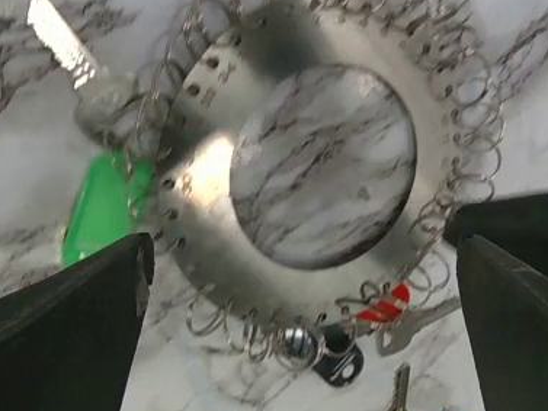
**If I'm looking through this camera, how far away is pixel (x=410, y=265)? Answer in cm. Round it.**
27 centimetres

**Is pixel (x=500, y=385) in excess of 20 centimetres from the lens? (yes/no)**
no

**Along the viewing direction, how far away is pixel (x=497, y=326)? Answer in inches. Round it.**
5 inches

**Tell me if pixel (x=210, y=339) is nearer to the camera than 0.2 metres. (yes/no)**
no

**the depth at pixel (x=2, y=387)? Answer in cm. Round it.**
9 centimetres

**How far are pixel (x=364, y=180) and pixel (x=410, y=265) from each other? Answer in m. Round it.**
0.05 metres

